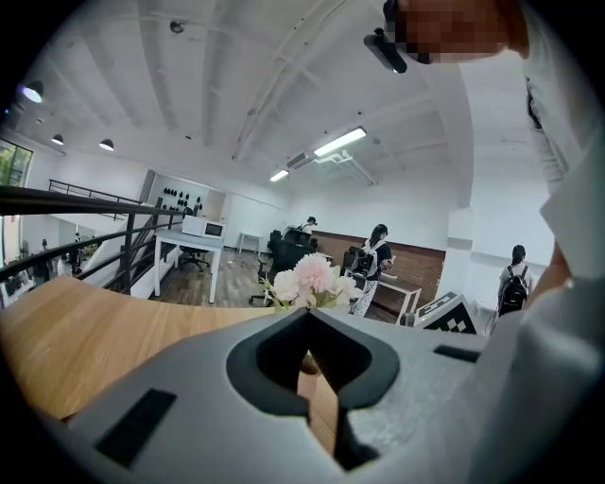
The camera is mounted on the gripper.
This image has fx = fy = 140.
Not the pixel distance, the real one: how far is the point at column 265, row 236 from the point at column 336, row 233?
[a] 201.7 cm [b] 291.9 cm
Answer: b
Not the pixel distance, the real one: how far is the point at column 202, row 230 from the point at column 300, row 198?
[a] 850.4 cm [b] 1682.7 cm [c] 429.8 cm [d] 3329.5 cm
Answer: c
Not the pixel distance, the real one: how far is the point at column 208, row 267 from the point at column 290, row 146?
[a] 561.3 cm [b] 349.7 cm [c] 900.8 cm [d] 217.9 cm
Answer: b
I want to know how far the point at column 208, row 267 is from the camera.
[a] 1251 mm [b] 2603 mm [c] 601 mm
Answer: b
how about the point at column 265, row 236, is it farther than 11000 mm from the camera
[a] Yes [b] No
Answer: b
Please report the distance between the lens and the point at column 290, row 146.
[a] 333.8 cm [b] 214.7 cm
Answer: a
